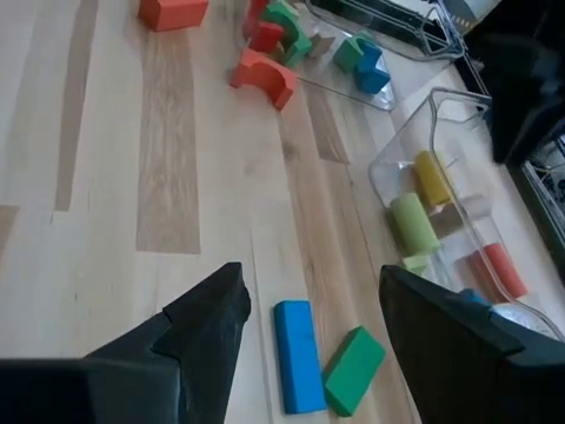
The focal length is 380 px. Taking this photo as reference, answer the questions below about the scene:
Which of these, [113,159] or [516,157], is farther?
[516,157]

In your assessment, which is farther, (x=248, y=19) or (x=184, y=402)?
(x=248, y=19)

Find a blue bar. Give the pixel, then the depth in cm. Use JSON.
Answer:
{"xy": [294, 355], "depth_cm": 26.1}

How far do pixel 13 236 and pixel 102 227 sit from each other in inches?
2.00

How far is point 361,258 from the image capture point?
1.163ft

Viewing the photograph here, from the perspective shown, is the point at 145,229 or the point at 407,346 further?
the point at 145,229

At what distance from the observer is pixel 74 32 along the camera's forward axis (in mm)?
327

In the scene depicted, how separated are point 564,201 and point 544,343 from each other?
3.347m

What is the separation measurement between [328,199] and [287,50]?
191 millimetres

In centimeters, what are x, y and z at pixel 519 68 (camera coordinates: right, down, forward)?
(17.7, -10.7, 28.1)

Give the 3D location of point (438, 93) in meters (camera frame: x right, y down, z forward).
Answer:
(0.146, -0.111, 0.356)

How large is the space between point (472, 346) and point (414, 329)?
0.067 feet

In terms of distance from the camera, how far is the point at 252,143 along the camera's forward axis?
36.1 centimetres

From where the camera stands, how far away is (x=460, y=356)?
2.67 inches

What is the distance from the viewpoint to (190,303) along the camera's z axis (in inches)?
3.05

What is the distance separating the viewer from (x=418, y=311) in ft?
0.272

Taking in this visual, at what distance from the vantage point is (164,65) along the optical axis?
35.7 cm

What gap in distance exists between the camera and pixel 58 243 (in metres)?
0.238
